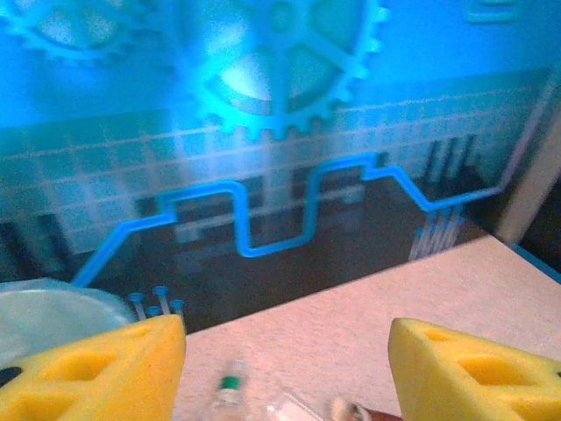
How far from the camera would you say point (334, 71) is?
438 mm

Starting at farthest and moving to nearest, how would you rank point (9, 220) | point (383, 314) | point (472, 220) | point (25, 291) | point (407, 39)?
point (472, 220) > point (383, 314) > point (407, 39) > point (9, 220) > point (25, 291)

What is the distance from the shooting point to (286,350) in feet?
1.905

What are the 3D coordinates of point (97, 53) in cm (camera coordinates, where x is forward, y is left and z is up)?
(32.9, 17.8, 15.3)

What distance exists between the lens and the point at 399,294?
68.6cm

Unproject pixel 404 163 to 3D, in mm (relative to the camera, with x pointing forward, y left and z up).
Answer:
(582, -212, 79)

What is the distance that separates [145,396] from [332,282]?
64.1 cm

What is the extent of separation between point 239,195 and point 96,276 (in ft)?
0.742

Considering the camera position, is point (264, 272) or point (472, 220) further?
point (472, 220)

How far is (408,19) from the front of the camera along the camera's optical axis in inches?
17.24

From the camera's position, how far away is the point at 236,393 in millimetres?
479

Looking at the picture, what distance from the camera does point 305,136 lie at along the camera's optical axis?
47.5 centimetres

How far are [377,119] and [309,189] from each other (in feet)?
0.472

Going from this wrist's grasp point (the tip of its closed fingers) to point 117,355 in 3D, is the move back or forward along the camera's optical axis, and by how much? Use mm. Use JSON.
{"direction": "back", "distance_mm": 24}

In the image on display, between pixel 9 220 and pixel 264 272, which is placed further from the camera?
pixel 264 272

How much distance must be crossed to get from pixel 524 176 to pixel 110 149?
815 mm

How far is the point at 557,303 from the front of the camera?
67.4 centimetres

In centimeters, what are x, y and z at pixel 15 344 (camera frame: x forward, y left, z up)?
(31.8, 24.9, -12.6)

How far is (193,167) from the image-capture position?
43.4 cm

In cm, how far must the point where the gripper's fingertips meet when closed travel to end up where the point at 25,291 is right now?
30.3

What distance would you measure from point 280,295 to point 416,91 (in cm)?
41.7

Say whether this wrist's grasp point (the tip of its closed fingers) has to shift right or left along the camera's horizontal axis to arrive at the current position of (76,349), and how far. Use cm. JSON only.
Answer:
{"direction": "left", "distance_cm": 4.4}

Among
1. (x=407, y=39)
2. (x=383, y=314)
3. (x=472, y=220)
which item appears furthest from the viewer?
(x=472, y=220)

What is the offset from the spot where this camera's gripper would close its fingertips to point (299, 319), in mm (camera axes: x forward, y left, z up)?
(539, -34, -169)

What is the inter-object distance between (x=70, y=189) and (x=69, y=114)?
89mm

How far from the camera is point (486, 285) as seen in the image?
2.322 ft

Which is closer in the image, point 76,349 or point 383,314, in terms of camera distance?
point 76,349
